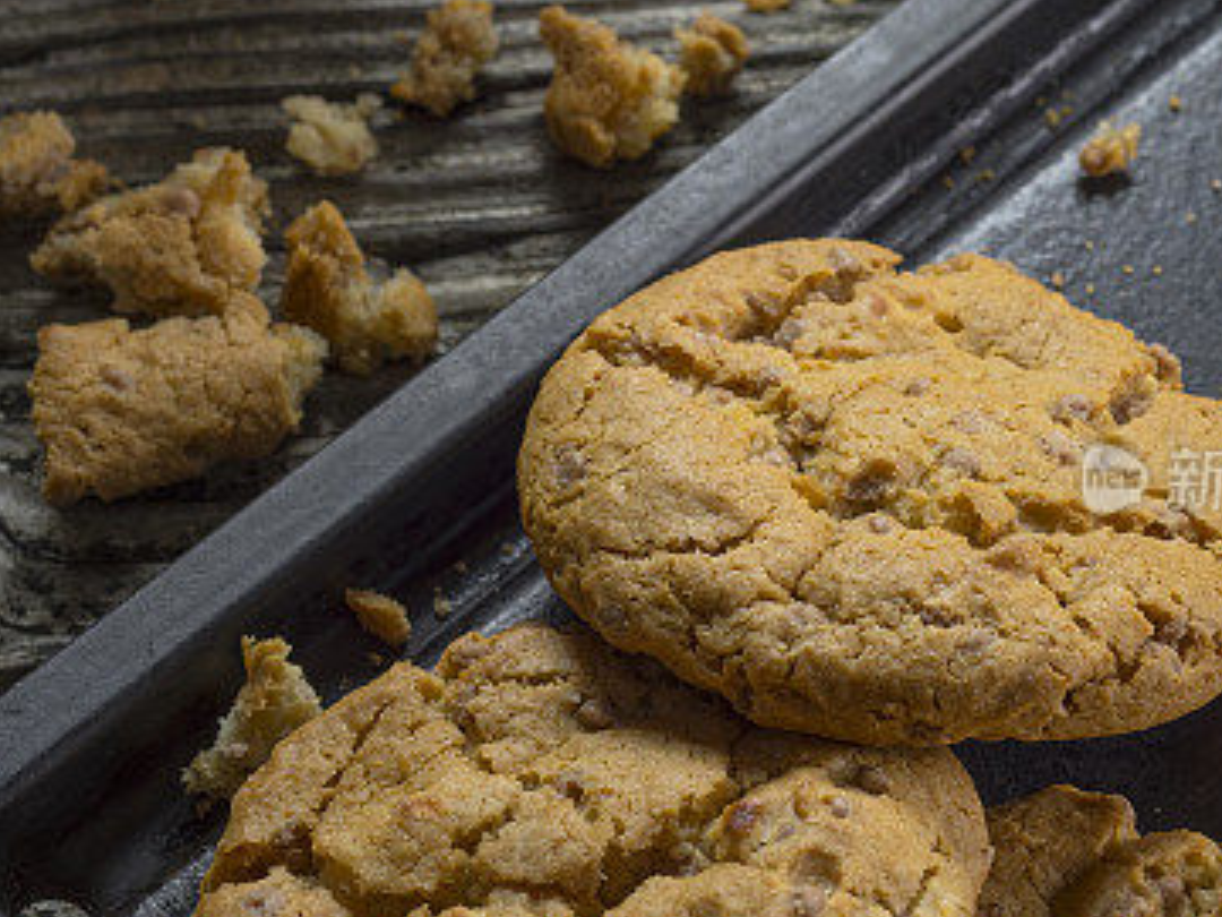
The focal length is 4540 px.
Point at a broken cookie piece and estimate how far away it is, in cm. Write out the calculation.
Position in the image: (164, 399)
Edges: (35, 429), (324, 354)
Size in the image = √((324 − 35)² + (429 − 354)²) = 299 px
Real size ≈ 4.0 cm
Distance = focal length × real size ÷ size in the image = 4540 × 4.0 ÷ 299 = 60.7 cm
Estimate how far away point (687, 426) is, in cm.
55.2
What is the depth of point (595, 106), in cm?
63.5
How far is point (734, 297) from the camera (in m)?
0.573
